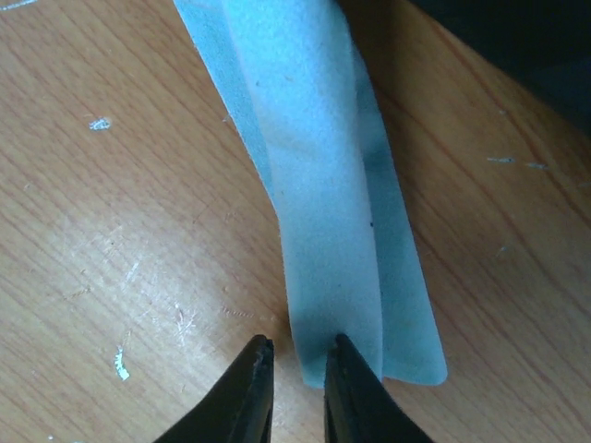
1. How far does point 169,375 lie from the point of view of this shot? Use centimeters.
about 10.6 centimeters
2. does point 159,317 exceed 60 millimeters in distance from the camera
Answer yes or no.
yes
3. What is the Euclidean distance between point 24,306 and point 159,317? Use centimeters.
about 4.0 centimeters
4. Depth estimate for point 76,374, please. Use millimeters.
about 107 millimeters
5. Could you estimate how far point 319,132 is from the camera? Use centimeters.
about 7.7 centimeters
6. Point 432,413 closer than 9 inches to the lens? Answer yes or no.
yes
